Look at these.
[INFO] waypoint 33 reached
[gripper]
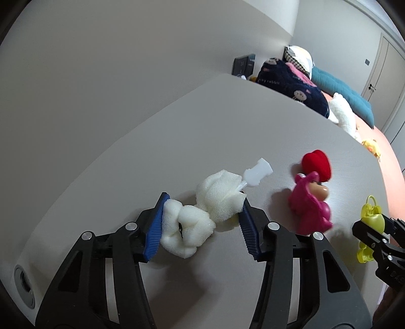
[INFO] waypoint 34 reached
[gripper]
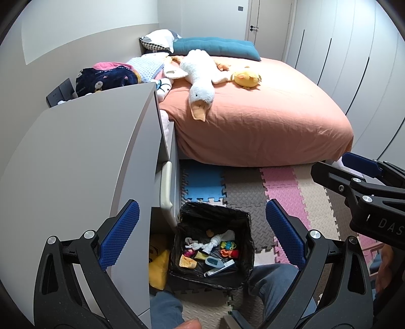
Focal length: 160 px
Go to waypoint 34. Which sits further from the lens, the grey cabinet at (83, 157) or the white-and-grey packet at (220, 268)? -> the white-and-grey packet
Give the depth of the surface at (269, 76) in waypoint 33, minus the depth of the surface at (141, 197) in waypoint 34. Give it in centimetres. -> 19.0 centimeters
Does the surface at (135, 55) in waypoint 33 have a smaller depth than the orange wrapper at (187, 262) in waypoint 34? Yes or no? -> yes
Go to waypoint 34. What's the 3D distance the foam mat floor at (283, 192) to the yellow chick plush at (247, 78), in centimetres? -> 84.0 centimeters
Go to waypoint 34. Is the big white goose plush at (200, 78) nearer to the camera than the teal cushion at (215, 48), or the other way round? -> the big white goose plush
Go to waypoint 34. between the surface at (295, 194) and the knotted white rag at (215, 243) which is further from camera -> the surface at (295, 194)
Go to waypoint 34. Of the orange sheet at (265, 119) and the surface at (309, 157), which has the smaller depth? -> the orange sheet at (265, 119)
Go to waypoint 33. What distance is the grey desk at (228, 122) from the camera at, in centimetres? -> 23.0 centimeters
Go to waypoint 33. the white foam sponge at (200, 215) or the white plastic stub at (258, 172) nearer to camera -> the white foam sponge
